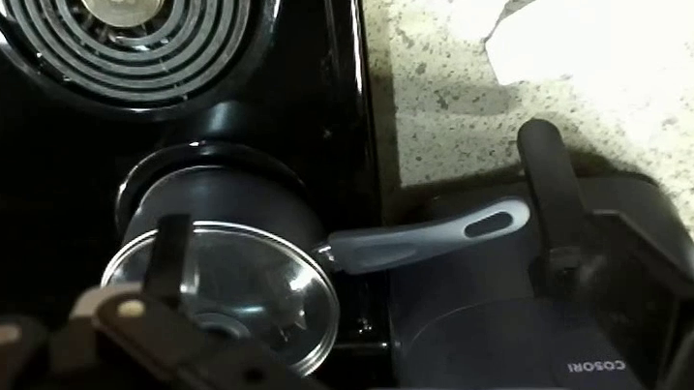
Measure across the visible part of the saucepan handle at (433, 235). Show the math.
Real size ~ 15.5 cm
Edges: (318, 259), (529, 217)
Apparent size = sqrt((529 - 318)**2 + (259 - 217)**2) = 215 px
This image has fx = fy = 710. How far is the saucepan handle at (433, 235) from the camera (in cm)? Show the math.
Depth = focal length * real size / apparent size = 710 * 15.5 / 215 = 51.2 cm
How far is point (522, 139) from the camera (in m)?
0.578
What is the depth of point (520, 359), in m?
0.499
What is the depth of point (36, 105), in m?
0.589
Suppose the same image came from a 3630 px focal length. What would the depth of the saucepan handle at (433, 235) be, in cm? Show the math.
Depth = focal length * real size / apparent size = 3630 * 15.5 / 215 = 261.7 cm
